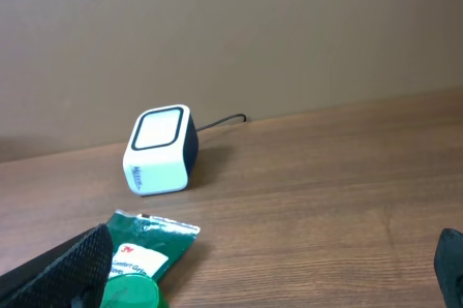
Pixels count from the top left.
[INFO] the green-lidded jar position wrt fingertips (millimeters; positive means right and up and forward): -99, -129, +88
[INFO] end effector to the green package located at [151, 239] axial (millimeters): 199
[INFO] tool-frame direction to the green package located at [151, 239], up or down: down
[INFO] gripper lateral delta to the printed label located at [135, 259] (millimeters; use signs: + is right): -136
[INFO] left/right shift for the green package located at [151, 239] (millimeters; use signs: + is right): -132
